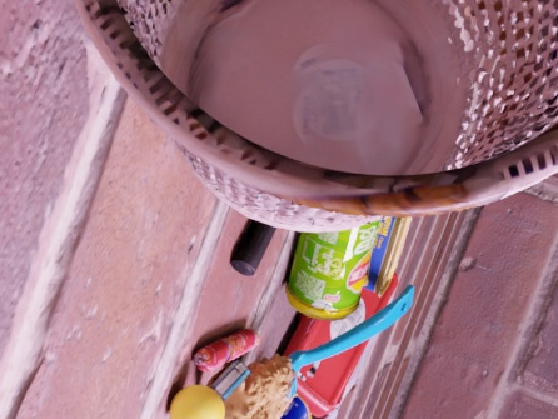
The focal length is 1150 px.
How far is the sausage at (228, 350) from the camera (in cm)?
91.2
